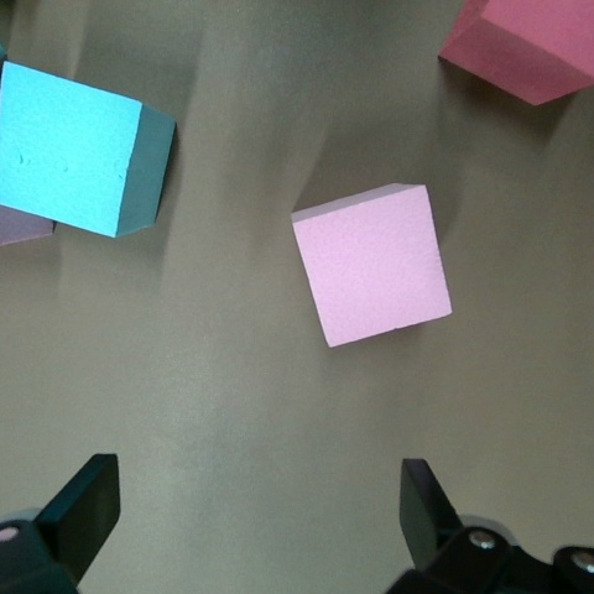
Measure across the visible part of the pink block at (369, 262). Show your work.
True size ≈ 5.8 cm
Edges: (310, 279), (438, 244)
Size in the image = √((438 − 310)² + (279 − 244)²) = 133 px
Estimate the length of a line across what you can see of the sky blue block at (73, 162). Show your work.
True size ≈ 5.9 cm
Edges: (56, 221), (95, 88)
Size in the image = √((95 − 56)² + (221 − 88)²) = 139 px
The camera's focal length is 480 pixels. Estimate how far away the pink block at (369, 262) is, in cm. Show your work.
Depth = focal length × true size ÷ size in the image = 480 × 5.8 ÷ 133 = 20.9 cm
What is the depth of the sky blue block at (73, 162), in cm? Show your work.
Depth = focal length × true size ÷ size in the image = 480 × 5.9 ÷ 139 = 20.4 cm
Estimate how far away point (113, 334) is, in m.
0.289
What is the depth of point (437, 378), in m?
0.292
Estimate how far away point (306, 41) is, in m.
0.248
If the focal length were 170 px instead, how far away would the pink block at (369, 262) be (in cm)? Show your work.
Depth = focal length × true size ÷ size in the image = 170 × 5.8 ÷ 133 = 7.4 cm
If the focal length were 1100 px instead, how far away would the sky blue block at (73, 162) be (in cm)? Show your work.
Depth = focal length × true size ÷ size in the image = 1100 × 5.9 ÷ 139 = 46.7 cm
